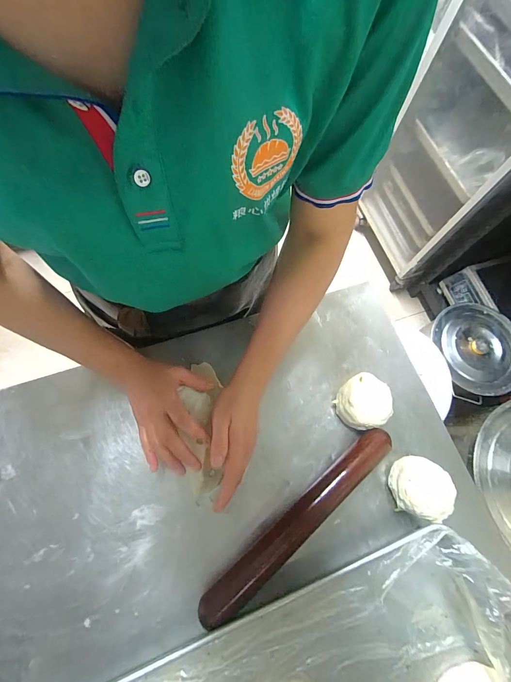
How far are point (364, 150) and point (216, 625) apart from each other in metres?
0.517

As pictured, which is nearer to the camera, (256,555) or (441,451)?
(256,555)

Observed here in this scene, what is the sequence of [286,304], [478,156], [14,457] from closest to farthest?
[286,304]
[14,457]
[478,156]

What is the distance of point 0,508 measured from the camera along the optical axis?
1.336 ft

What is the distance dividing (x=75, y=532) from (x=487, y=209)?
4.893 feet

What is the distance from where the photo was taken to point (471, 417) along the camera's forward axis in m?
0.949

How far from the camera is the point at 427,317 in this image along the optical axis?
148.8 cm

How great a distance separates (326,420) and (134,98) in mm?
429

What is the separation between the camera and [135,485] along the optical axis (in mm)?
426

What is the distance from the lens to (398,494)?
417mm

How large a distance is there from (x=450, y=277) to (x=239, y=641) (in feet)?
4.808

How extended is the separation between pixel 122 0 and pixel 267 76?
0.240ft

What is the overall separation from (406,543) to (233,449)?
0.807 feet

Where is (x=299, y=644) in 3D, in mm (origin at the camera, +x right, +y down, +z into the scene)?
(53, 370, 375)

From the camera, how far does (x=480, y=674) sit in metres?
0.372

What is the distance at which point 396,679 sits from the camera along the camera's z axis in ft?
1.251

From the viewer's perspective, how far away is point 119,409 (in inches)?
17.80

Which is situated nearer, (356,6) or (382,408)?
(356,6)

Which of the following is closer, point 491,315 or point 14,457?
point 14,457

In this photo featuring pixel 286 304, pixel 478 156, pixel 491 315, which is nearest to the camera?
pixel 286 304

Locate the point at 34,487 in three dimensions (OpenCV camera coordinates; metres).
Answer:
(-0.300, 0.199, 0.417)

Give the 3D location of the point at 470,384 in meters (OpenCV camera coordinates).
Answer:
(0.713, 0.144, 1.022)

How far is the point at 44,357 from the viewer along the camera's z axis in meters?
1.446
